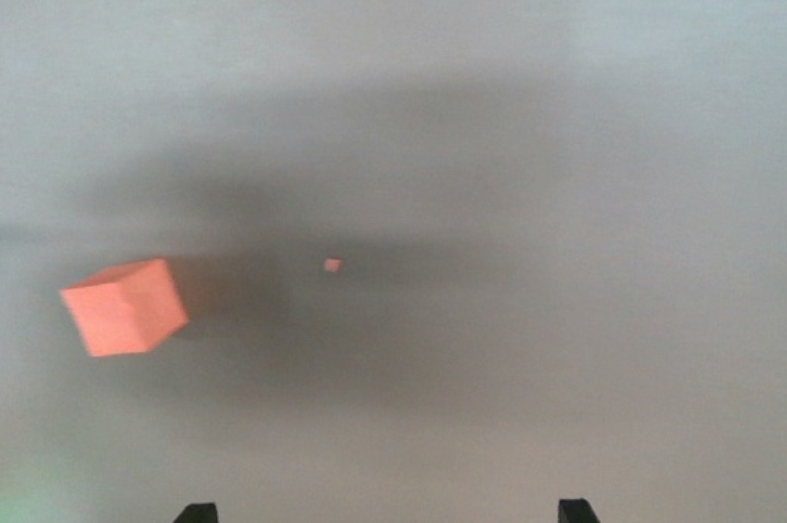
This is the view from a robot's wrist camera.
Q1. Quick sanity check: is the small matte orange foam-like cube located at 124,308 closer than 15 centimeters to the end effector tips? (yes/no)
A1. No

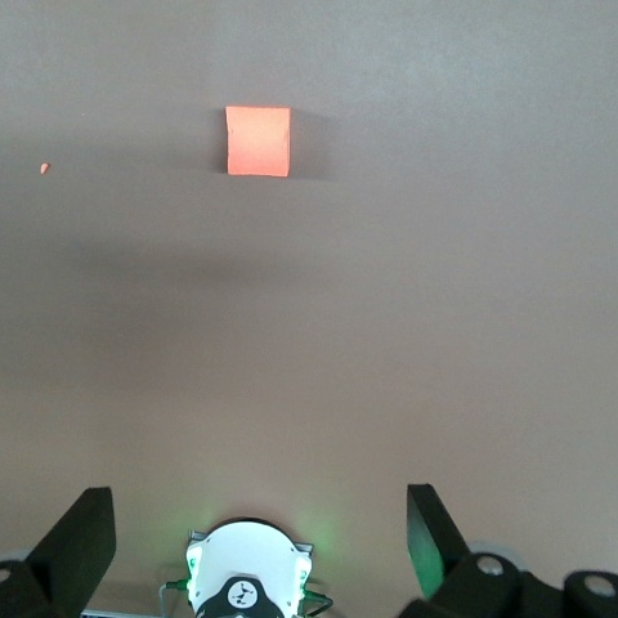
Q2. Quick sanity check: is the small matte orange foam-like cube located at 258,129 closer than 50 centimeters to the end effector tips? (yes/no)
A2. Yes

